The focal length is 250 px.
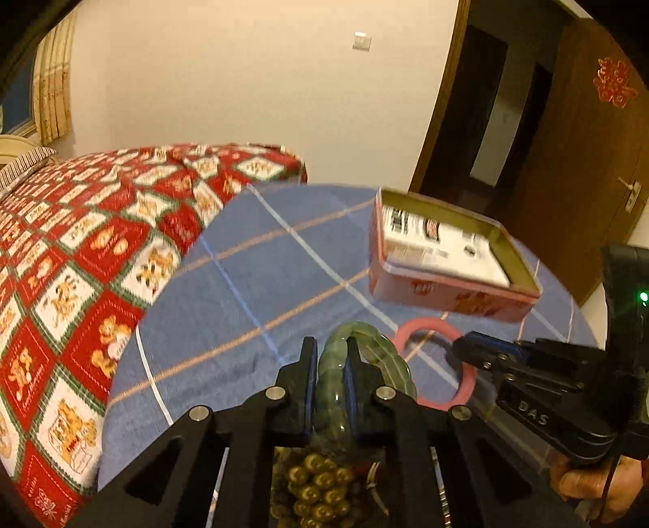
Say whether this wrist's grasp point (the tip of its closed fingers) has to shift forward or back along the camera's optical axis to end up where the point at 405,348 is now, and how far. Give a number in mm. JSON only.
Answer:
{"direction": "forward", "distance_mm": 62}

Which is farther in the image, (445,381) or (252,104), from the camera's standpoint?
(252,104)

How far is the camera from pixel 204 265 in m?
0.210

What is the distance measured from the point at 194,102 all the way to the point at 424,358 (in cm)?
170.3

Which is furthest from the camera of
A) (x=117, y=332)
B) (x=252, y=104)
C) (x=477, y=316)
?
(x=252, y=104)

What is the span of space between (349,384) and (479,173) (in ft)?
11.148

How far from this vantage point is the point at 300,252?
251 millimetres

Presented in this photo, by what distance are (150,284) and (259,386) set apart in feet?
0.508

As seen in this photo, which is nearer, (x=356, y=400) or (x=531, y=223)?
(x=356, y=400)

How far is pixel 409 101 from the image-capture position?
99.7 cm

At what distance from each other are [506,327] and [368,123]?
126.6 centimetres

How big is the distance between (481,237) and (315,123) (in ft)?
3.896

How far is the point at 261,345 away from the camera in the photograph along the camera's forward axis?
0.563ft

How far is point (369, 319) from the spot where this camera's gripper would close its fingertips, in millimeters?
86

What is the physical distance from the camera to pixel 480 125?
2.091 meters

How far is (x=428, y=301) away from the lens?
220 millimetres

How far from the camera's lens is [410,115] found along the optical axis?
1.056 metres

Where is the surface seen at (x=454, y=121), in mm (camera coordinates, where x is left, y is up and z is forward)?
(-1450, 1801, 2140)

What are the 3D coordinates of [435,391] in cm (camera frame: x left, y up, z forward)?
(-8.3, -8.6, 16.6)

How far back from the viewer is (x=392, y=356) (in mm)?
119

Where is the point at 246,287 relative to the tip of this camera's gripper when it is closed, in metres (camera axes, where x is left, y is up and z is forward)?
(0.068, 0.028, 0.074)

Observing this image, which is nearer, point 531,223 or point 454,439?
point 454,439

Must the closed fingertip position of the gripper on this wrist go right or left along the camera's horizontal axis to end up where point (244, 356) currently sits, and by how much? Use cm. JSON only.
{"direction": "left", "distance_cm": 5.7}

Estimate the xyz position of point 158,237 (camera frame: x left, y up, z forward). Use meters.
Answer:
(0.191, 0.048, 0.234)

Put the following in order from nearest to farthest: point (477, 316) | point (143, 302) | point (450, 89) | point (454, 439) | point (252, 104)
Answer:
1. point (454, 439)
2. point (143, 302)
3. point (477, 316)
4. point (450, 89)
5. point (252, 104)

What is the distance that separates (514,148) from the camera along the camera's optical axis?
2.119 m

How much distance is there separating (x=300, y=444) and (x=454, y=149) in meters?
3.194
